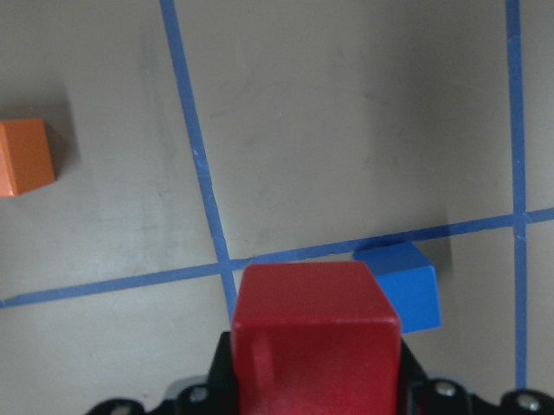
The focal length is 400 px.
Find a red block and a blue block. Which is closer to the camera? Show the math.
Red block: at (316, 330), depth ≈ 11.9 cm
Blue block: at (404, 274), depth ≈ 27.5 cm
Comparison: 11.9 < 27.5
Closer to the camera: red block
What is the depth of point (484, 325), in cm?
34.2
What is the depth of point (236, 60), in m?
0.287
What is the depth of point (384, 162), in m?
0.306
